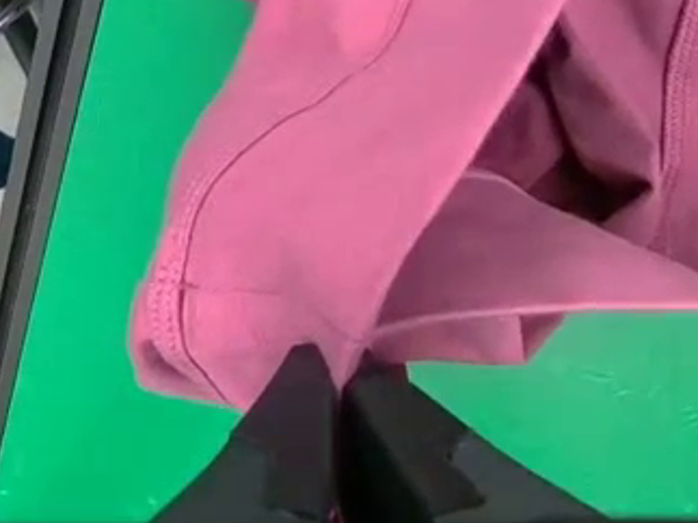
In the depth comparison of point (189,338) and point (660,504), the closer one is point (189,338).
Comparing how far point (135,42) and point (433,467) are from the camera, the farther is point (135,42).
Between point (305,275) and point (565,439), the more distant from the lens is point (565,439).
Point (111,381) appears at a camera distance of 10.1 inches.
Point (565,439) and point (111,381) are 6.5 inches apart.
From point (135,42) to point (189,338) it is 5.3 inches.
